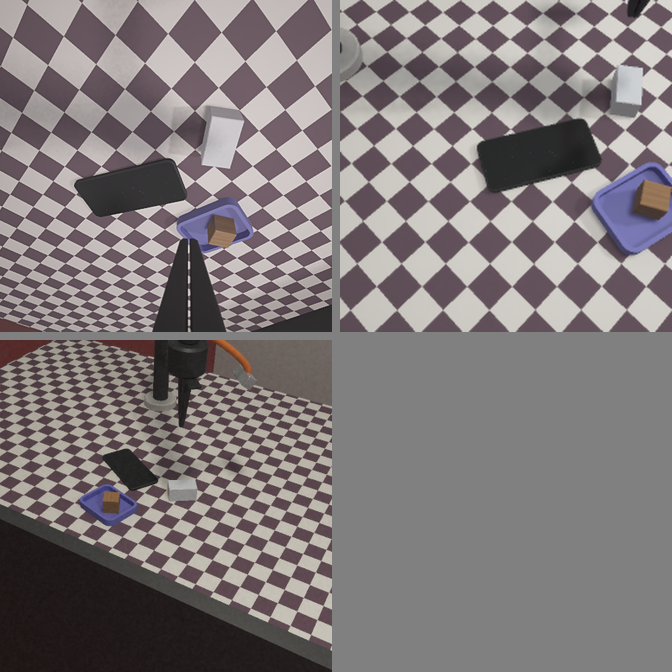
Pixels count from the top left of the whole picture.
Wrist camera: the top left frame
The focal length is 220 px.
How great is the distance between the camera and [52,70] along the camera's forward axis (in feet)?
0.810

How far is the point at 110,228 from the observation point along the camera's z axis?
0.384 metres

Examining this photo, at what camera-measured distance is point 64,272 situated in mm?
475

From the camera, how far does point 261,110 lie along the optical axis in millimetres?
241

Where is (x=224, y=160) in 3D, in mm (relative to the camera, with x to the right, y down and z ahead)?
(67, -6, 246)

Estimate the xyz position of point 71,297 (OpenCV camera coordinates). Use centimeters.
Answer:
(-21.7, 30.6, 53.7)

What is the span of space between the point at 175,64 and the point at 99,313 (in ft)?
2.015

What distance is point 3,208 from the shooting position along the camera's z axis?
0.380 metres

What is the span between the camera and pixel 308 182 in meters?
0.288

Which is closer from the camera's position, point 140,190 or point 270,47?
point 270,47

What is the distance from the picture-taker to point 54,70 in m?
0.246

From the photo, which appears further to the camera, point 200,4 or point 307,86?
point 307,86

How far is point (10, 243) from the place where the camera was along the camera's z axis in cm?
43.4

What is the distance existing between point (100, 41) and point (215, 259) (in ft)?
1.248

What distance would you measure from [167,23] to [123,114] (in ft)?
0.349

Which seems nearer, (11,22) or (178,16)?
(178,16)

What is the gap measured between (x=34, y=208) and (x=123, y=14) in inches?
12.31
